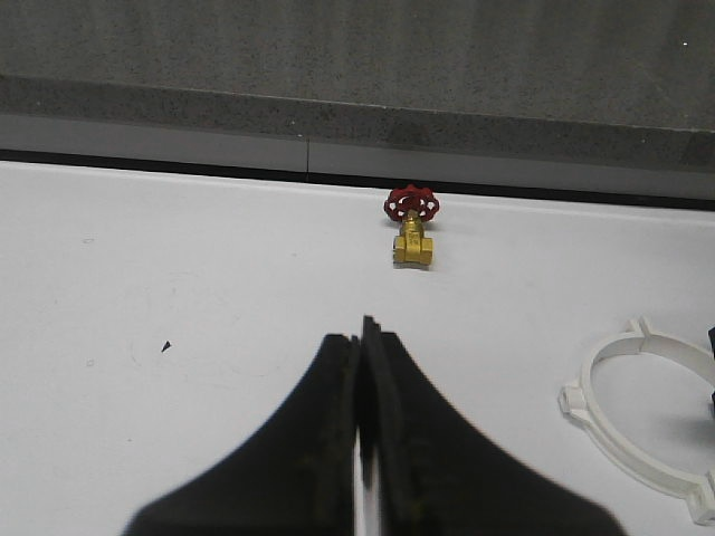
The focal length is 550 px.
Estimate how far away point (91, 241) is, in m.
0.493
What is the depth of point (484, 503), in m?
0.061
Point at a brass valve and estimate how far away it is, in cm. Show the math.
Location: (410, 206)
Edges: (406, 261), (413, 186)
Size in the image = sqrt((413 - 406)**2 + (261 - 186)**2) = 75 px
Real size ~ 7.3 cm
Depth = focal length * real size / size in the image = 550 * 7.3 / 75 = 53.5 cm
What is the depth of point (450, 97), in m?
0.544
